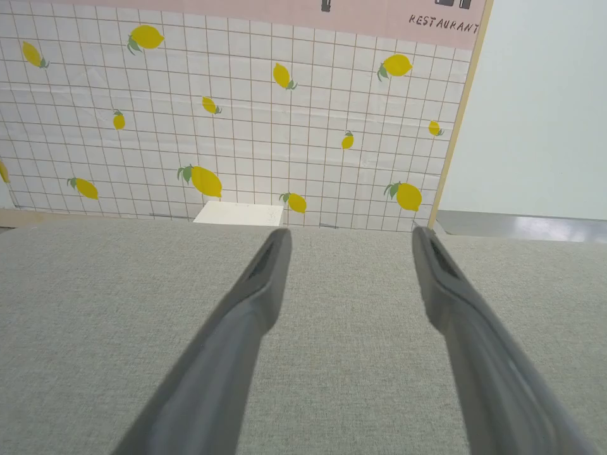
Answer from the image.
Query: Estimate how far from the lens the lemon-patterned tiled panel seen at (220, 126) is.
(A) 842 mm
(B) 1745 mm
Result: A
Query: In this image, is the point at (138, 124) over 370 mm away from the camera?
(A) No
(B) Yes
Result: B
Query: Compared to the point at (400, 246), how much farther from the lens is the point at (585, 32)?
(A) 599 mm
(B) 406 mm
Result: B
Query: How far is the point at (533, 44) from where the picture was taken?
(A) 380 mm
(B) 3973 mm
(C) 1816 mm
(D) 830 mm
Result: D
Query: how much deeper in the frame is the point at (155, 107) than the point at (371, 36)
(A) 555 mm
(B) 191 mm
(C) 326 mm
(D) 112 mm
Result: D
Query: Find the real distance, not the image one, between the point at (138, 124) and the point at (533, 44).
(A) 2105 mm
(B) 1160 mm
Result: B
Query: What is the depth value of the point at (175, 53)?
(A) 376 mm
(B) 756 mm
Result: B
